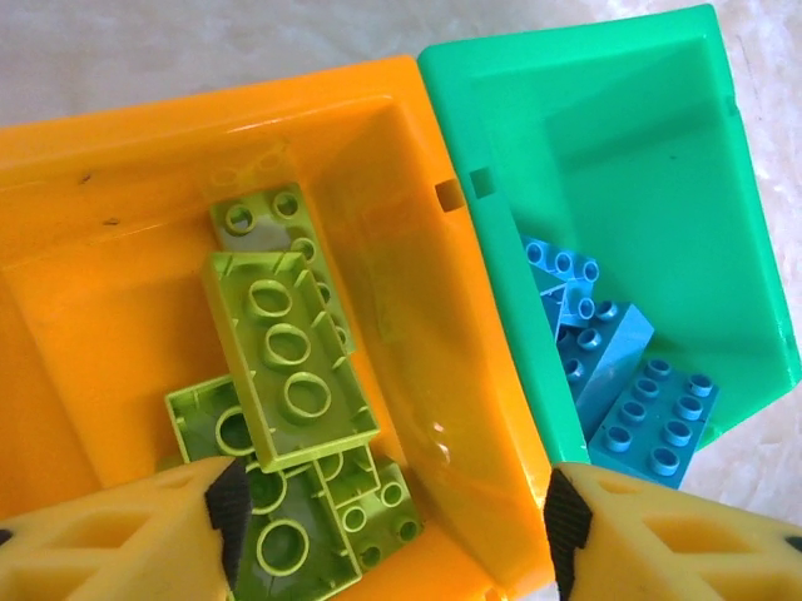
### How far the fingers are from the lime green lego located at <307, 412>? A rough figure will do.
4 centimeters

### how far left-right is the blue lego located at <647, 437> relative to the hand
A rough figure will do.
right: 9 centimeters

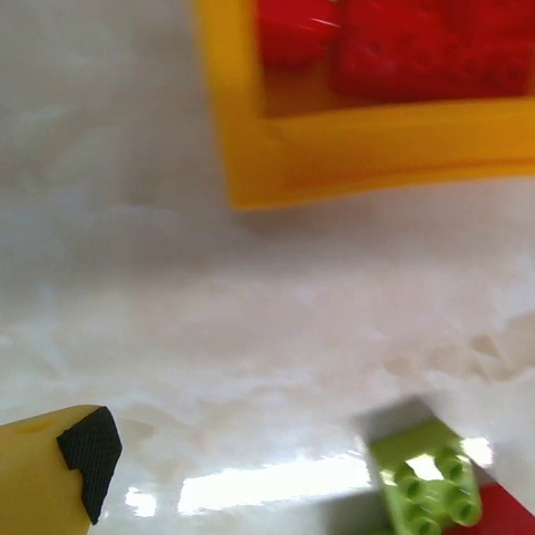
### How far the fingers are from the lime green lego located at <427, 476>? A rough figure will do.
8 centimeters

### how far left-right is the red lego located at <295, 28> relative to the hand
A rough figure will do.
left: 1 centimeter

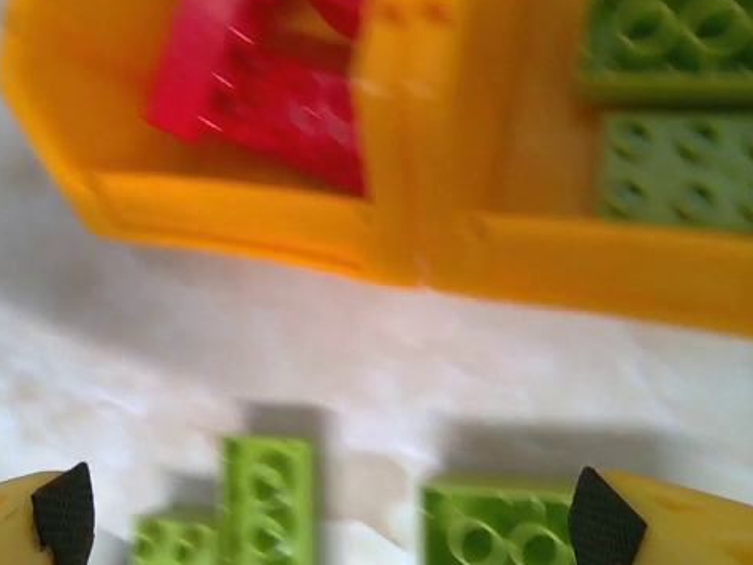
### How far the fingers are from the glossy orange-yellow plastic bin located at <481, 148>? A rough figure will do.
10 centimeters

